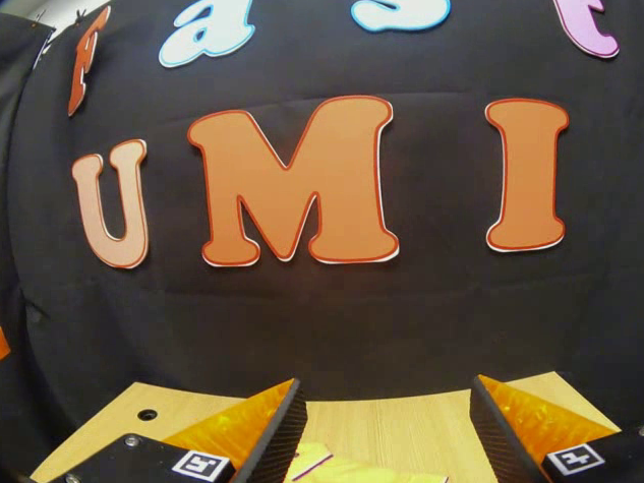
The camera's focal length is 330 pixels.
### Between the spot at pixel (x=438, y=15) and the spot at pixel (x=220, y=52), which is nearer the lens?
The spot at pixel (x=438, y=15)

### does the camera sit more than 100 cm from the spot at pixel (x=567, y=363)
No

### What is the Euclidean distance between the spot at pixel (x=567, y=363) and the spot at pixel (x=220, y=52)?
104.0 cm

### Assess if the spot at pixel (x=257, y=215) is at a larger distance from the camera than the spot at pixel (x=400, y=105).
Yes

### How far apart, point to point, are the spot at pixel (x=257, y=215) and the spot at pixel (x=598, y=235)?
63.1 cm

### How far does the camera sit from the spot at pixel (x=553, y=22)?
37.1 cm

